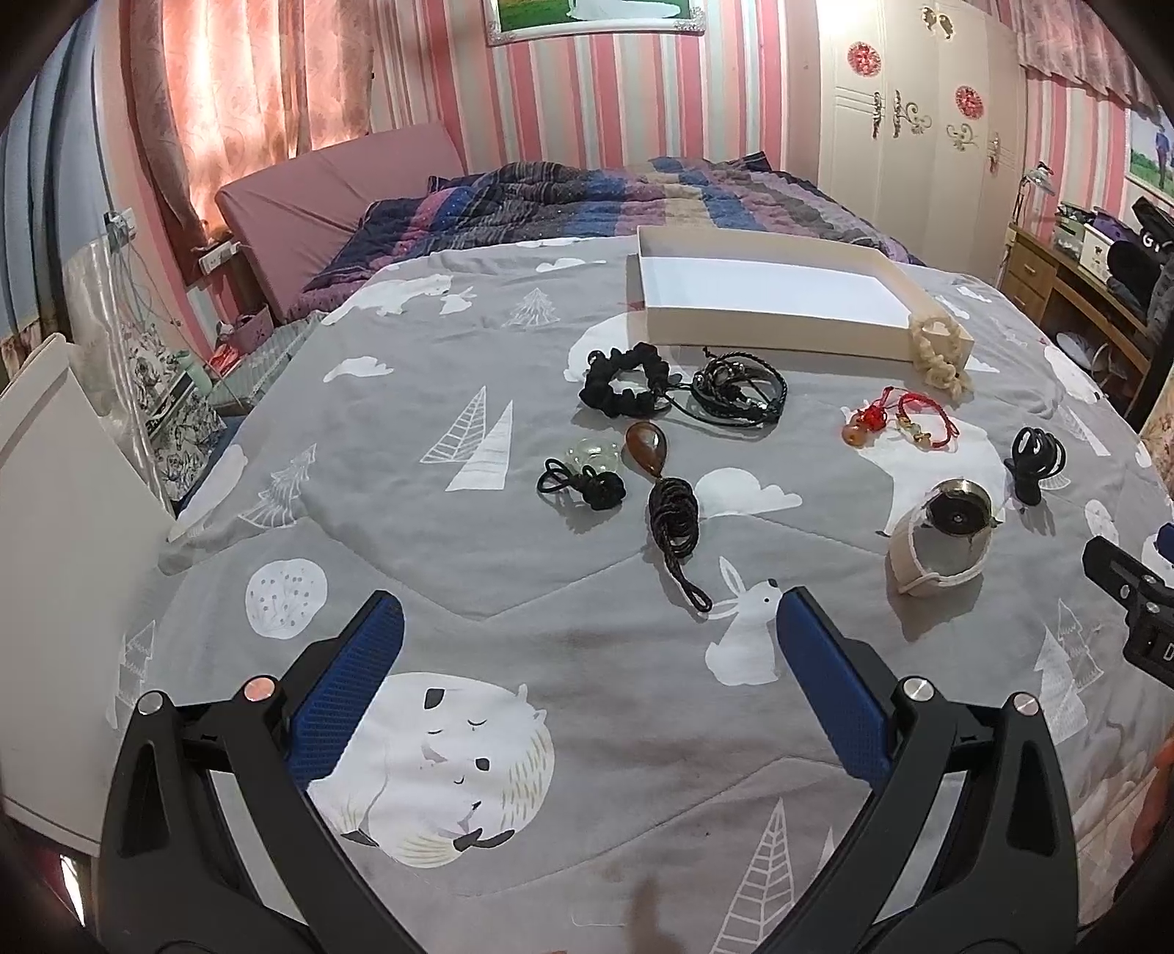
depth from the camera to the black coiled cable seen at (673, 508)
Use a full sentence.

The estimated depth of the black coiled cable seen at (673, 508) from the camera is 8.9 inches.

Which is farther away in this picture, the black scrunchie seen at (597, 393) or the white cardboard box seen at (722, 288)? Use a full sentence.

Of the black scrunchie seen at (597, 393) and the white cardboard box seen at (722, 288), the one with the larger depth is the white cardboard box.

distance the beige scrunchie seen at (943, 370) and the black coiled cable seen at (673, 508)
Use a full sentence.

The distance of the beige scrunchie seen at (943, 370) from the black coiled cable seen at (673, 508) is about 11.0 inches.

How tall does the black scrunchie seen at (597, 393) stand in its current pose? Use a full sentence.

The black scrunchie seen at (597, 393) stands 0.6 inches high.

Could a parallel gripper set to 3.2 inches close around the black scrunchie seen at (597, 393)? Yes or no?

yes

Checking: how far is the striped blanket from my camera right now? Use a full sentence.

The distance between the lens and the striped blanket is 63.4 inches.

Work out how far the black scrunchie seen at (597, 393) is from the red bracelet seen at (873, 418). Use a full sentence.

As the crow flies, the black scrunchie seen at (597, 393) to the red bracelet seen at (873, 418) is 7.6 inches.

